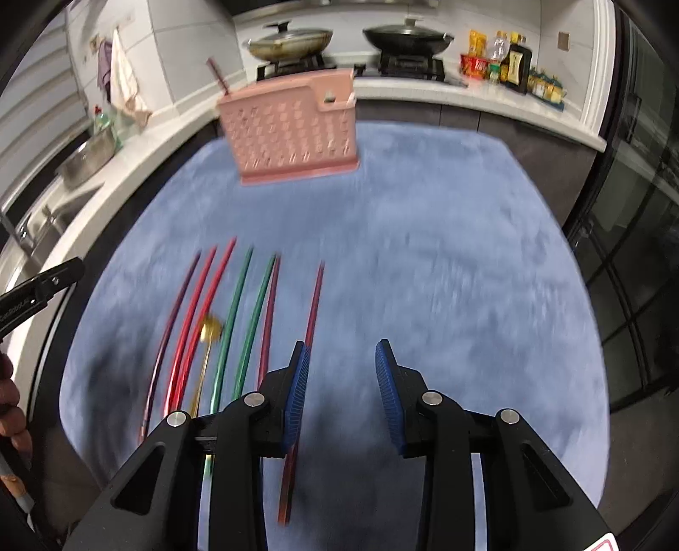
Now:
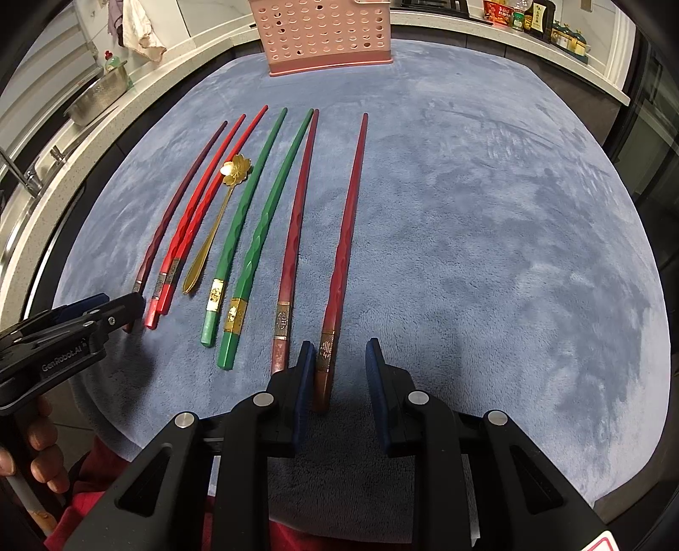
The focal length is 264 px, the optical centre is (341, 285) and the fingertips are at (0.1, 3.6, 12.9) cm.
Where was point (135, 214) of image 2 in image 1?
[129, 342]
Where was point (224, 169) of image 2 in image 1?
[200, 329]
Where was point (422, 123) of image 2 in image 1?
[373, 275]
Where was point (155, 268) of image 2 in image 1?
[156, 410]
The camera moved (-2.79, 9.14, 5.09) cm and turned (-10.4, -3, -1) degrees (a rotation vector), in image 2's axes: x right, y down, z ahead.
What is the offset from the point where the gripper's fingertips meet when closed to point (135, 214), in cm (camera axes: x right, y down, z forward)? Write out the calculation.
Match in image 1: (129, 342)
Lens distortion: too large to triangulate
Depth by eye ≈ 20.1 cm
Right of the camera ≈ -21.1 cm
Down from the camera ≈ -7.2 cm
From the fingertips = (right, down, depth) − fingertips = (-21.1, -7.2, 20.1) − (0.1, 3.6, 12.9) = (-21.2, -10.8, 7.2) cm
Would closing now pinch that exact spot? no
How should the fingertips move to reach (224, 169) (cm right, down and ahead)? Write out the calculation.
Match in image 1: (200, 329)
Lens distortion: too large to triangulate
Depth by eye ≈ 18.2 cm
Right of the camera ≈ -9.4 cm
Down from the camera ≈ -9.3 cm
From the fingertips = (right, down, depth) − fingertips = (-9.4, -9.3, 18.2) − (0.1, 3.6, 12.9) = (-9.5, -12.9, 5.3) cm
Would closing now pinch that exact spot? no
